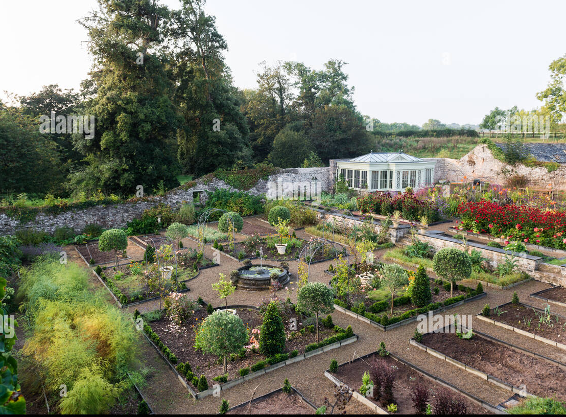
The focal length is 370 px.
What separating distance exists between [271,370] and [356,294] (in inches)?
147

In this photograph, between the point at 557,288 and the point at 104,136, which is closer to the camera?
the point at 557,288

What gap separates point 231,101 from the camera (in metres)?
26.6

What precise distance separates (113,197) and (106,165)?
3.50 m

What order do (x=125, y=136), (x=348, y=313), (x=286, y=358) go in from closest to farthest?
(x=286, y=358) → (x=348, y=313) → (x=125, y=136)

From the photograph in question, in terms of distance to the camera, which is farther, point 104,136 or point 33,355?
point 104,136

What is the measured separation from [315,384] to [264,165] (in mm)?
17340

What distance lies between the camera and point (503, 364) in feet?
20.2

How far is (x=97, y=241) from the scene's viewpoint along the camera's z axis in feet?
50.5

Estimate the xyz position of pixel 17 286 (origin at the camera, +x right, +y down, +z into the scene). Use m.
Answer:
(-6.43, 1.91, 9.15)

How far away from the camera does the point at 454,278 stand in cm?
887

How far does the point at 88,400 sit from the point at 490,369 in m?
6.07

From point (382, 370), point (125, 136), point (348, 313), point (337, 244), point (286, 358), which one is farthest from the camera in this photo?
point (125, 136)

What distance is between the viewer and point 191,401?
5.63 m

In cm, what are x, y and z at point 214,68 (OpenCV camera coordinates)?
(-454, -937, 2511)

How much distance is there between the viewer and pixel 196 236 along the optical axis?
15.2 m

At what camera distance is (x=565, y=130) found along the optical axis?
107 feet

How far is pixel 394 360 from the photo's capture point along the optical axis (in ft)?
21.3

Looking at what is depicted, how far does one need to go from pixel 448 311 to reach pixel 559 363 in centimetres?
244

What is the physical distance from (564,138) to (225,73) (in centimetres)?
2996

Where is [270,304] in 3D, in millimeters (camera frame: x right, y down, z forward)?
(-226, 1784, 6833)

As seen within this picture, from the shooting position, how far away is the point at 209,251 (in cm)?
1361

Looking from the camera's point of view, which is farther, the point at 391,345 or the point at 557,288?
the point at 557,288
